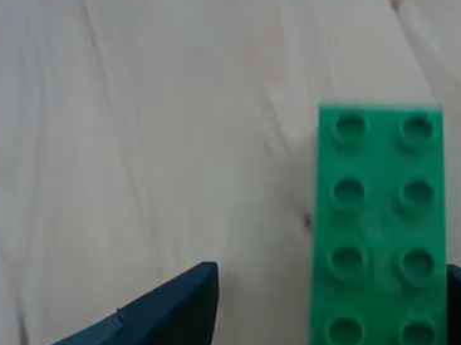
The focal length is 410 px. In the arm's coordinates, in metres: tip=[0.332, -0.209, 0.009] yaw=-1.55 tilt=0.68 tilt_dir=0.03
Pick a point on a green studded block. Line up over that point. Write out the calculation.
Green studded block: pixel (377, 237)
Where the gripper would land: (325, 286)
Gap right in the image ≈ 0.012 m
Gap up in the image ≈ 0.009 m
Image right, in the arm's axes = (cos(yaw), sin(yaw)) = (cos(-1.55), sin(-1.55)) = (0.021, -1.000)
Image up, in the arm's axes = (-sin(yaw), cos(yaw)) = (1.000, 0.021)
Move = gap right * image right + gap up * image up = 0.012 * (0.021, -1.000) + 0.009 * (1.000, 0.021) = (0.009, -0.012) m
New position = tip + move = (0.332, -0.209) + (0.009, -0.012) = (0.341, -0.221) m
Distance to move = sqrt(0.009^2 + (-0.012)^2) = 0.015 m
Already lined up (within 0.02 m)? 0.015 < 0.02, so yes
